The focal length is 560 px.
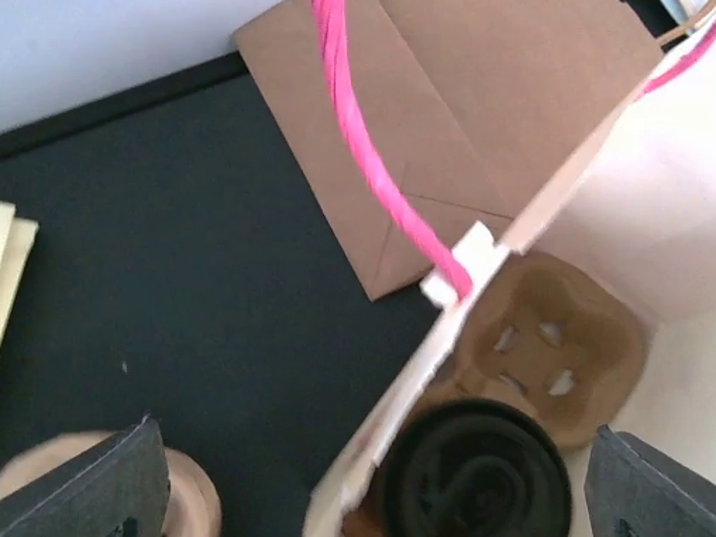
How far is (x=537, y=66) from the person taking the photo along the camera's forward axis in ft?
1.427

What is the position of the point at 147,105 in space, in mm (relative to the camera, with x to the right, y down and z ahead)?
(-169, -132, 448)

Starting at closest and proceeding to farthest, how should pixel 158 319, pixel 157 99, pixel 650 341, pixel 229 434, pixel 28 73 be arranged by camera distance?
pixel 650 341, pixel 229 434, pixel 158 319, pixel 28 73, pixel 157 99

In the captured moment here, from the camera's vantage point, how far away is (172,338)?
1.246 ft

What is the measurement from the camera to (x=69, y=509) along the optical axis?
68 millimetres

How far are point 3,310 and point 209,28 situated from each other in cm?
26.0

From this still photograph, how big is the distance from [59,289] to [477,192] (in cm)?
29.8

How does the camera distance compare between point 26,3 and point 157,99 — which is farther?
point 157,99

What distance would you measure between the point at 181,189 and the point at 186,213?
0.020 m

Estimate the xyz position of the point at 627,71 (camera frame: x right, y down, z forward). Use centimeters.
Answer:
(21.7, -15.9, 43.5)

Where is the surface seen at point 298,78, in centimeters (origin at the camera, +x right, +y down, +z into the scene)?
(-4.7, -14.9, 43.5)

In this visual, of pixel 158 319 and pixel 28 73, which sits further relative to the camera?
pixel 28 73

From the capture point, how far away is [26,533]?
6.1 centimetres

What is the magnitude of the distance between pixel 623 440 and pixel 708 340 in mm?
232

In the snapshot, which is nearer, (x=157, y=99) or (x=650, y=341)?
(x=650, y=341)

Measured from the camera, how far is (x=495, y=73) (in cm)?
43.5

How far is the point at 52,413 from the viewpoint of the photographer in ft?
1.187

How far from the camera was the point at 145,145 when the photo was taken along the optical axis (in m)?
0.428

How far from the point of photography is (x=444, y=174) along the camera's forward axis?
1.281 feet

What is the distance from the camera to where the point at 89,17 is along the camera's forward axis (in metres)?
0.392

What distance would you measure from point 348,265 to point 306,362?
0.075 m

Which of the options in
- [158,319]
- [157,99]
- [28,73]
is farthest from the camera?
[157,99]

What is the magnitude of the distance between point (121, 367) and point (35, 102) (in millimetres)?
226
